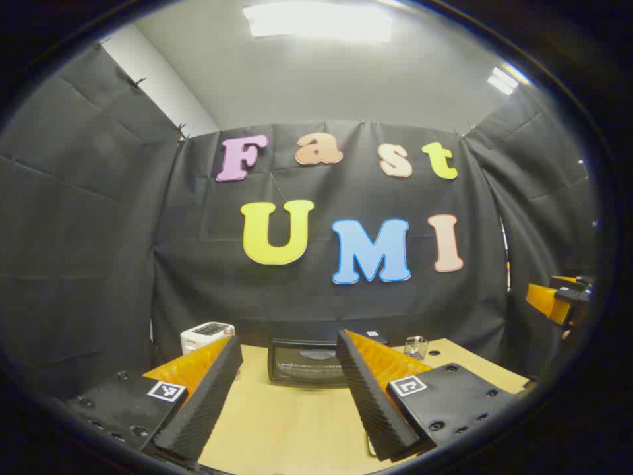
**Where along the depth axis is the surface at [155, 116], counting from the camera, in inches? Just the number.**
33.0

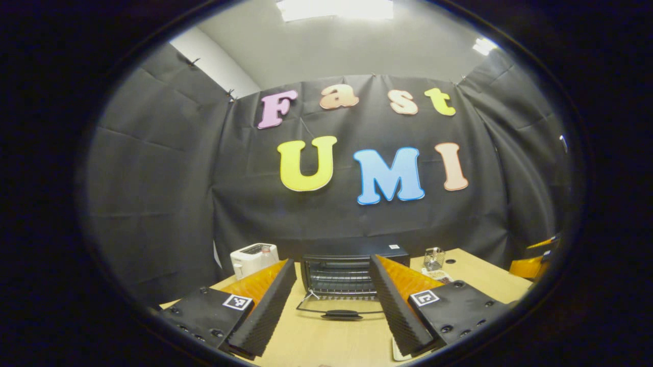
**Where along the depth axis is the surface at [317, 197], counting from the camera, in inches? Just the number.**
33.5

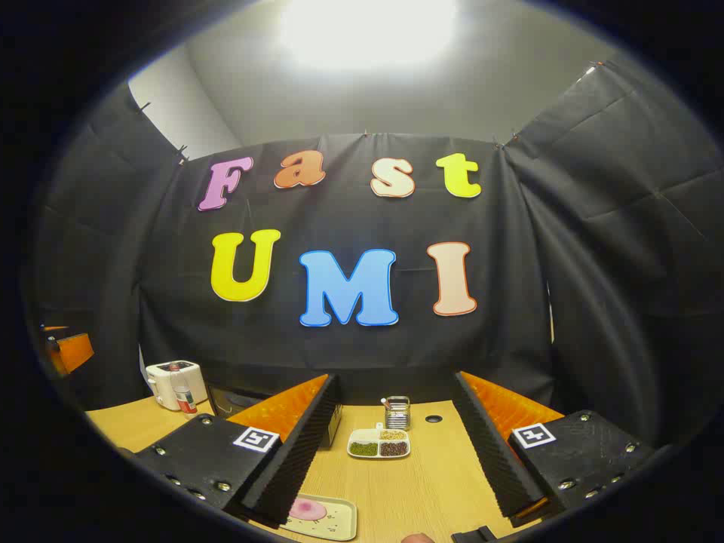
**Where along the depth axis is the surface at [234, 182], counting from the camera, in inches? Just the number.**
43.5

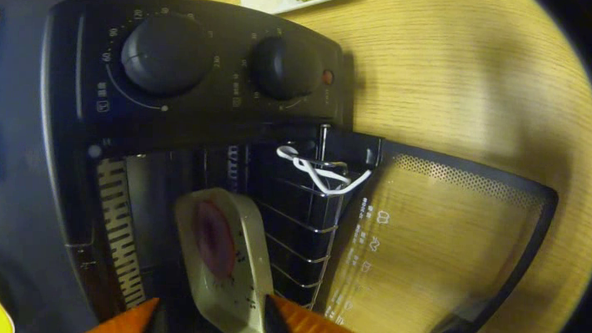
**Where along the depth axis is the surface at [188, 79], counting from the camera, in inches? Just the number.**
3.7

